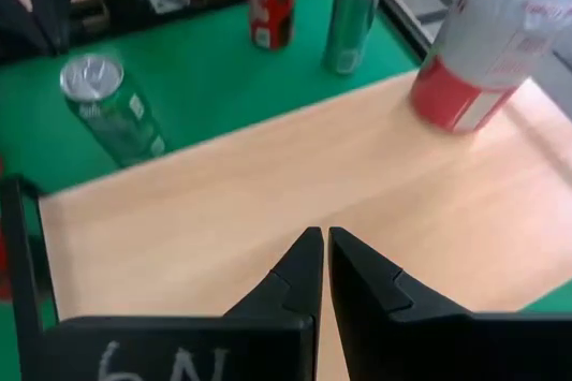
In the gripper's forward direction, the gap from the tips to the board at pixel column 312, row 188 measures 14.4 cm.
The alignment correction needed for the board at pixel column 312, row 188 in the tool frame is 0.3 cm right and 3.7 cm down.
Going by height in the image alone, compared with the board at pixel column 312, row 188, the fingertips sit lower.
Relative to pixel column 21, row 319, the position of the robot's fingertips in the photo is higher.
